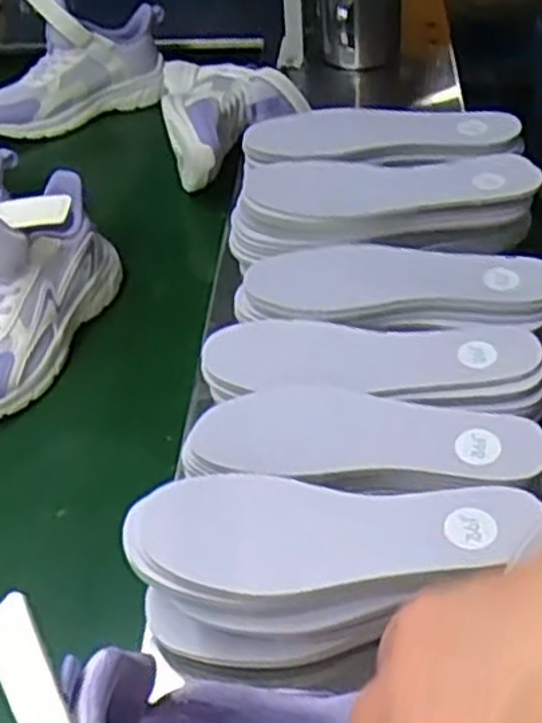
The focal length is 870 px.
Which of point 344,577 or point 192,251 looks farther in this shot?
point 192,251

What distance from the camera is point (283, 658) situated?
46.7 cm

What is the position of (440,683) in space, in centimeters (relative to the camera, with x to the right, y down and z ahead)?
(4.6, 8.6, 23.6)

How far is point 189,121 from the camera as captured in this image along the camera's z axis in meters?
0.822

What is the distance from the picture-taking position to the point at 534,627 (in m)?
0.233

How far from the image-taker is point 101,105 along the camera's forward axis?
3.429 feet

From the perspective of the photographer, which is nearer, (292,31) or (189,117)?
(189,117)

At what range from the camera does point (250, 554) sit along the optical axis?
0.448 meters

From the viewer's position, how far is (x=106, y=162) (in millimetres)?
1122

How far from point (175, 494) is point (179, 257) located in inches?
16.83

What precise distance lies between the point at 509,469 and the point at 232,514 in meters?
0.160

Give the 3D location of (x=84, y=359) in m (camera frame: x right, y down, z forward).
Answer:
(-0.156, -0.002, 0.738)

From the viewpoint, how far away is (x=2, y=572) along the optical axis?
0.570m

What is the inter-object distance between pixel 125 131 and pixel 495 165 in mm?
527

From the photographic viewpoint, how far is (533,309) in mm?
633

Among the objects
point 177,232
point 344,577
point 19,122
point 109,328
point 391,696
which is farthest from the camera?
point 19,122

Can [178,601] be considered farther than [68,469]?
No

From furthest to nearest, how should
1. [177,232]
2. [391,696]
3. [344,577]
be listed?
[177,232], [344,577], [391,696]

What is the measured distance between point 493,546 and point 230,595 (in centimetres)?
13.4

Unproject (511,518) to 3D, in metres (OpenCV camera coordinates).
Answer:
(0.125, 0.082, 0.453)

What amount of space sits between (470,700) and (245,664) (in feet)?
0.855

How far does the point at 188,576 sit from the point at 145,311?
1.289ft

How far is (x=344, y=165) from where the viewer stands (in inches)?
29.69
